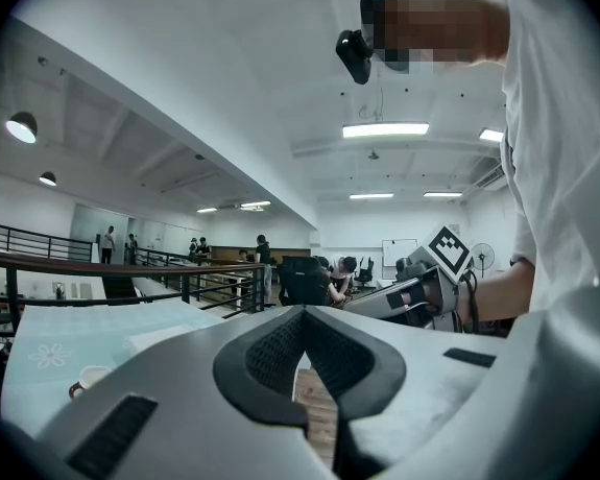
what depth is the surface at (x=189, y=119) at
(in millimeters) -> 1062 millimeters.
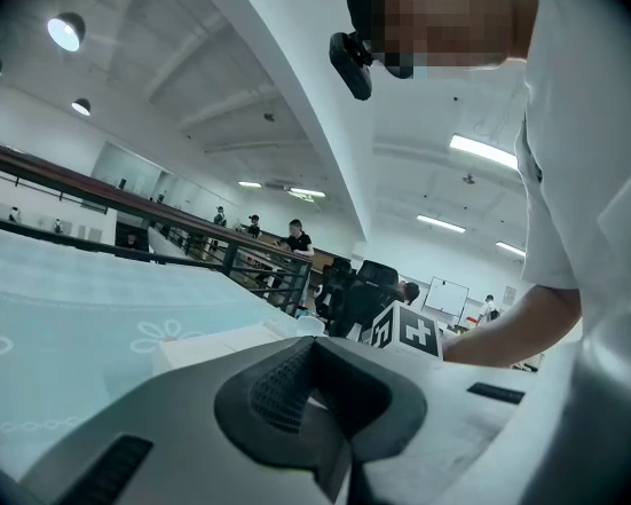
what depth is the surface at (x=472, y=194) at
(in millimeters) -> 2964 millimeters.
